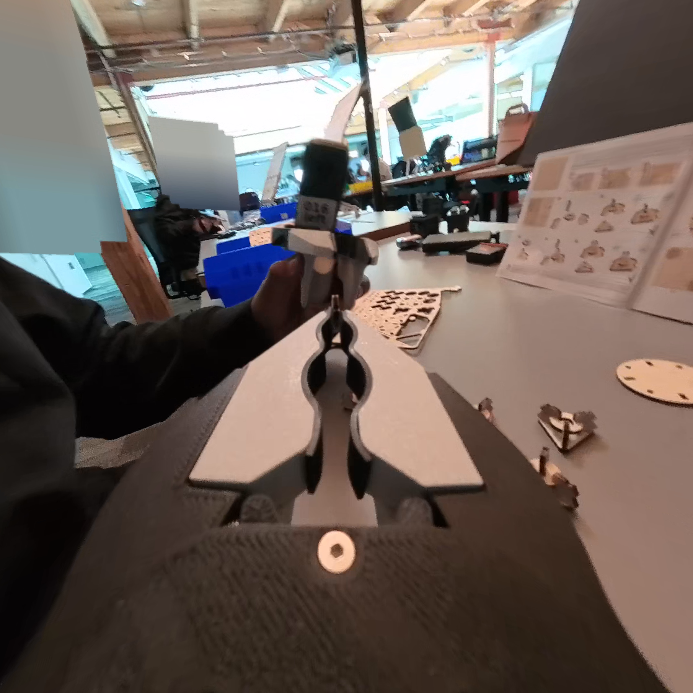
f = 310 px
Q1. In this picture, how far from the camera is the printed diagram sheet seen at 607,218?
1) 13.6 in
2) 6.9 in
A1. 1) 13.6 in

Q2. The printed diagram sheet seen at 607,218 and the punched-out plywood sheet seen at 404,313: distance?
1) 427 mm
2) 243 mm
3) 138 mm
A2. 2) 243 mm

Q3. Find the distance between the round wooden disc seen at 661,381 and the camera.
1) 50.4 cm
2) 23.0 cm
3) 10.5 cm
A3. 2) 23.0 cm

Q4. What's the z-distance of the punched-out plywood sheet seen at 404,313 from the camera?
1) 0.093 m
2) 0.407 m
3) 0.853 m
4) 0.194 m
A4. 2) 0.407 m

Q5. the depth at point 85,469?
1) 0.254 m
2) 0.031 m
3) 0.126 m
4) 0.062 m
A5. 1) 0.254 m

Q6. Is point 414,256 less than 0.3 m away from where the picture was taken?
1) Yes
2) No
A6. 2) No

